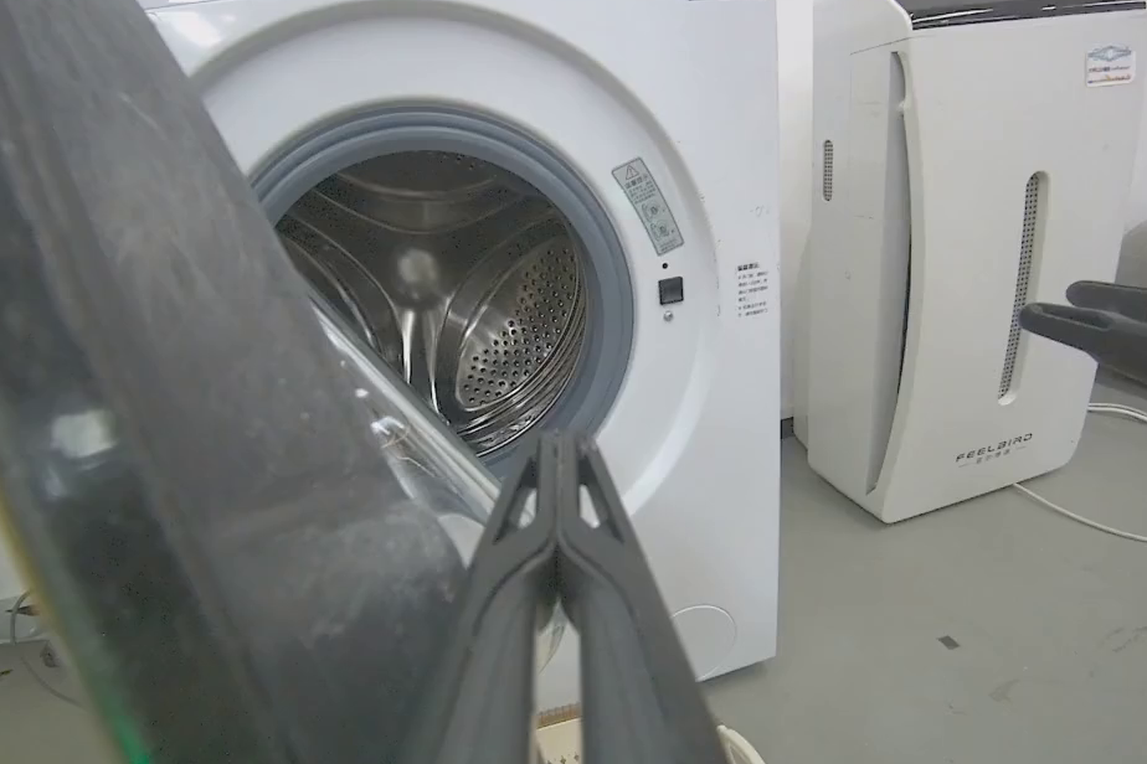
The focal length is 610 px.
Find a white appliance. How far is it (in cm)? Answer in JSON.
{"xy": [976, 76], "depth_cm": 66.9}
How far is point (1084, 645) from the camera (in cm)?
68.8
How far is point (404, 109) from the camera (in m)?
0.430
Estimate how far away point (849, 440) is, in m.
0.958
